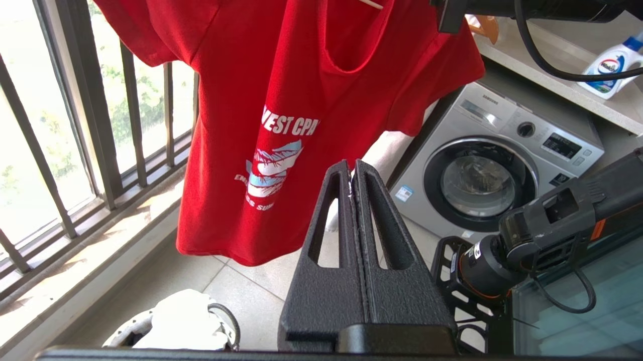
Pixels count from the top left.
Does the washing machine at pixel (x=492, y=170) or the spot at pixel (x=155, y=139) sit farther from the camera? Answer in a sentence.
Out of the washing machine at pixel (x=492, y=170) and the spot at pixel (x=155, y=139), the one further from the camera is the washing machine at pixel (x=492, y=170).

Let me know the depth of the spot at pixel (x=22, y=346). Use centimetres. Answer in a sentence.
Along the camera's viewing axis, the spot at pixel (x=22, y=346) is 83.3 centimetres out.

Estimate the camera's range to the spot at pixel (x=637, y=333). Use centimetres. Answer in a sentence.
The range from the camera to the spot at pixel (x=637, y=333) is 114.3 centimetres.

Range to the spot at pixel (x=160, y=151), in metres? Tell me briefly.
The spot at pixel (x=160, y=151) sits 1.182 metres from the camera.

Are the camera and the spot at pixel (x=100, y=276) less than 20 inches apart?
no

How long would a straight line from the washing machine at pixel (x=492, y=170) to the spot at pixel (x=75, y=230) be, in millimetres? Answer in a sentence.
The 3D distance between the washing machine at pixel (x=492, y=170) and the spot at pixel (x=75, y=230) comes to 1566 millimetres.

